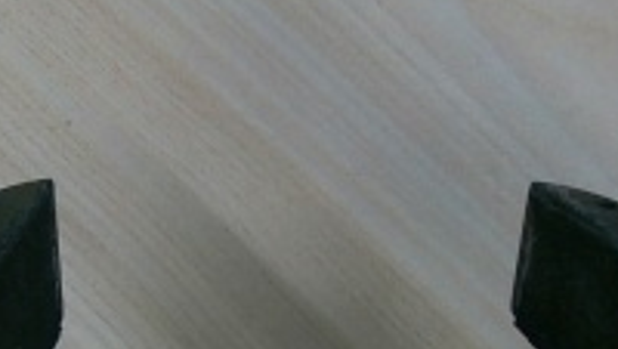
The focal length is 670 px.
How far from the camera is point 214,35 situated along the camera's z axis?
0.14 m

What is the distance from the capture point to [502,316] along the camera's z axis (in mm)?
139

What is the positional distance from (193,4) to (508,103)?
69mm

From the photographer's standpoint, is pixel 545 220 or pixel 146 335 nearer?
pixel 545 220

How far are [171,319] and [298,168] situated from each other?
0.04 meters

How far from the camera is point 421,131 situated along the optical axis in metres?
0.14

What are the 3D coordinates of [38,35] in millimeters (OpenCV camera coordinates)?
(-58, -30, 137)

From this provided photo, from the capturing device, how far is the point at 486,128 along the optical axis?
0.14 metres

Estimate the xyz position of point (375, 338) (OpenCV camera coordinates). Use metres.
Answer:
(0.013, 0.033, 0.135)

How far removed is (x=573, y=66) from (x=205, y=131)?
78 millimetres

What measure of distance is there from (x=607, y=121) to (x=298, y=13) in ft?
0.22

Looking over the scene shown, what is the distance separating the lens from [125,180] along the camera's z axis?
0.442 feet

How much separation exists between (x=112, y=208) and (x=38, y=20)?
0.144ft

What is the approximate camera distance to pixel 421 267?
0.14m

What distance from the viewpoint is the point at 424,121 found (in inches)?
5.63

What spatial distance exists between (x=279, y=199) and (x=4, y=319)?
0.233ft

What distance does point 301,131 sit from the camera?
0.459ft

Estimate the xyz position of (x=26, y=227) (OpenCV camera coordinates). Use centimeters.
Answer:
(-3.6, 0.7, 8.1)

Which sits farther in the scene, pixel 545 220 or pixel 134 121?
pixel 134 121

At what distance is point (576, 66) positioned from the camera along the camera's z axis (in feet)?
0.48

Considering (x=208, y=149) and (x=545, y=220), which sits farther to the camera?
(x=208, y=149)
